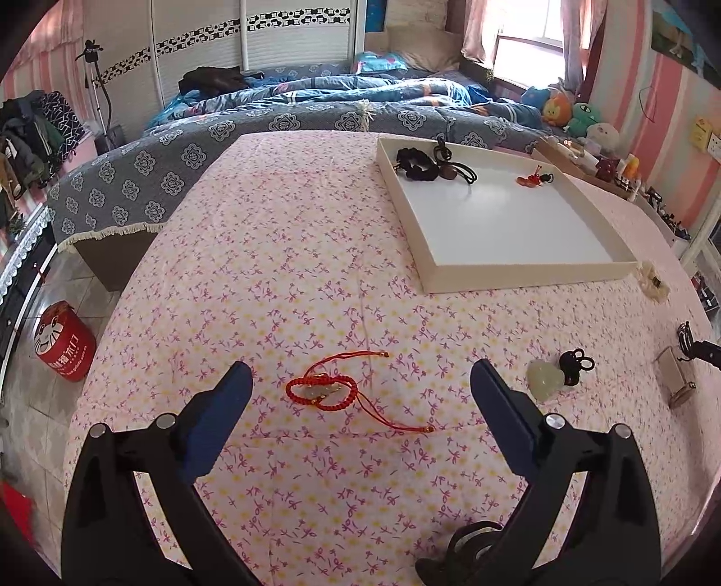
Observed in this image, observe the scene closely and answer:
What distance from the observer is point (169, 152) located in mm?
594

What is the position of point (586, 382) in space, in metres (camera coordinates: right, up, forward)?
(0.194, -0.081, 0.171)

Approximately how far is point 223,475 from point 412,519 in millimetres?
114

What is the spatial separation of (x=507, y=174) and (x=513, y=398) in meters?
0.420

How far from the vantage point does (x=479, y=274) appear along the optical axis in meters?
0.204

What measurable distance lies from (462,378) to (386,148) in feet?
1.004

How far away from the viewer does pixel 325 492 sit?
0.126 meters

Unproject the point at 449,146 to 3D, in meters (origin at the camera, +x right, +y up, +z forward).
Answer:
(0.128, 0.205, 0.354)

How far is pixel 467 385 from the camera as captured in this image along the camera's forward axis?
0.568 ft

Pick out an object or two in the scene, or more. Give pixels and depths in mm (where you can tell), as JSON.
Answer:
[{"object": "red charm", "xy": [532, 179], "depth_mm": 369}, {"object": "red bin", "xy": [66, 345]}, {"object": "black knot", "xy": [571, 369], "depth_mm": 169}, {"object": "white tray", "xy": [518, 278], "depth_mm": 217}, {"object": "red braided cord bracelet", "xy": [326, 391]}, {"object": "blue quilt", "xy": [323, 94], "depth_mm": 1159}]

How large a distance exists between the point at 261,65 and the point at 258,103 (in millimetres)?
1353

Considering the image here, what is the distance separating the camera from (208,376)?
0.163 meters

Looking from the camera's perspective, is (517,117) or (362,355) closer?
(362,355)

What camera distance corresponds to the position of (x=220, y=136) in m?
0.607

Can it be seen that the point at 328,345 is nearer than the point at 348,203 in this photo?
Yes

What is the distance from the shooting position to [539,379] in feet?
0.563

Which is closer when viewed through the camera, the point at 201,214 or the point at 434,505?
the point at 434,505

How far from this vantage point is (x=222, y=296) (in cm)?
20.6
